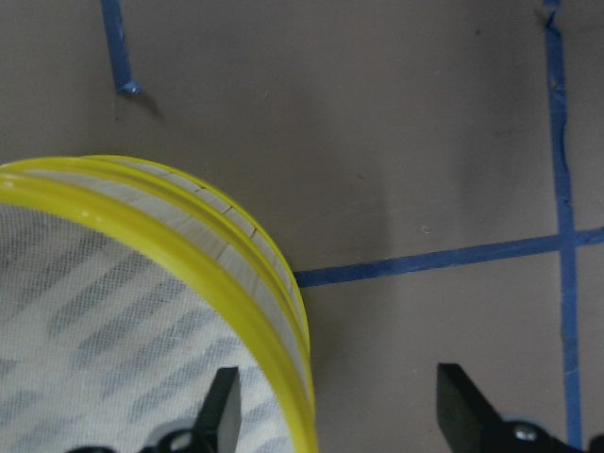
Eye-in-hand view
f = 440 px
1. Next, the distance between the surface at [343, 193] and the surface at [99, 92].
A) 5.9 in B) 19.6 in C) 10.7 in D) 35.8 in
A
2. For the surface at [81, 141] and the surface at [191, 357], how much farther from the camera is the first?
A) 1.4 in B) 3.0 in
B
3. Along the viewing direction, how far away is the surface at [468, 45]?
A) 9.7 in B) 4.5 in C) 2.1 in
A
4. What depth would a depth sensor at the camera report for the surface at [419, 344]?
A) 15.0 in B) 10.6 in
B
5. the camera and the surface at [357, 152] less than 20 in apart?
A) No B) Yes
B
